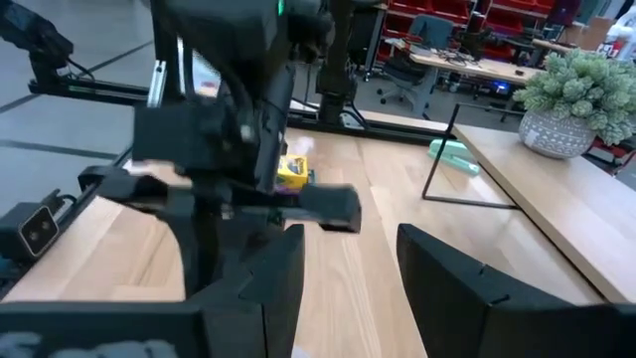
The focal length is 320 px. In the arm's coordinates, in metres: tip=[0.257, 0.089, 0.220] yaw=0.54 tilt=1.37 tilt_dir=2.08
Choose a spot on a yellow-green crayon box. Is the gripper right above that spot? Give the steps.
Yellow-green crayon box: pixel (292, 178)
Where the gripper would land: below the picture
Error right in the picture ≈ -0.025 m
Error up in the picture ≈ 0.363 m
Picture right, in the arm's axes = (cos(yaw), sin(yaw)) = (cos(0.54), sin(0.54)) = (0.858, 0.514)
Picture up, in the arm's axes = (-sin(yaw), cos(yaw)) = (-0.514, 0.858)
Move = error right * picture right + error up * picture up = -0.025 * (0.858, 0.514) + 0.363 * (-0.514, 0.858) = (-0.208, 0.299) m
Target = tip + move = (0.257, 0.089) + (-0.208, 0.299) = (0.049, 0.388) m
Length of the move = sqrt((-0.208)^2 + 0.299^2) = 0.364 m
Lined up (within 0.02 m)? 0.364 >= 0.02, so no
